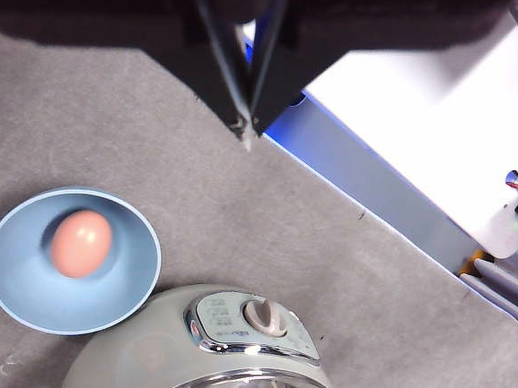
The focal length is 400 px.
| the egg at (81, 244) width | 4.3 centimeters |
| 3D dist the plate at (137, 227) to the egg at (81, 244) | 4.4 centimeters |
